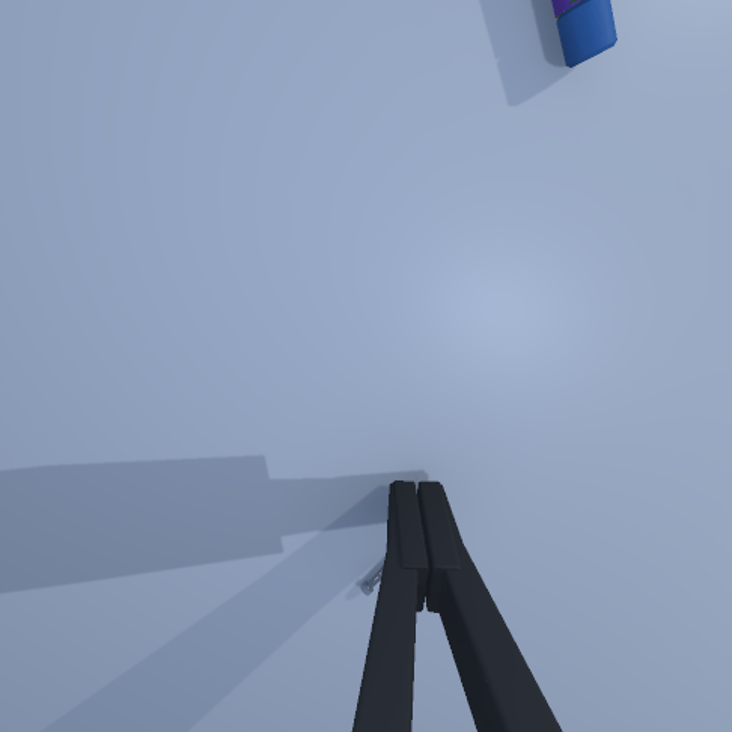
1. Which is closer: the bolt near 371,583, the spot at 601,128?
the spot at 601,128
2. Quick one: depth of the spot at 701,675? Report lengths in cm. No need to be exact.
24cm
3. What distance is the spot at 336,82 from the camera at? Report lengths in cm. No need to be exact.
10cm
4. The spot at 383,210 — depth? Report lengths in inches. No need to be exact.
5in
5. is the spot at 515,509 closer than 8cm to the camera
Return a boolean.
false
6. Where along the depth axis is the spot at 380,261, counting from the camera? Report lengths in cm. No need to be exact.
12cm
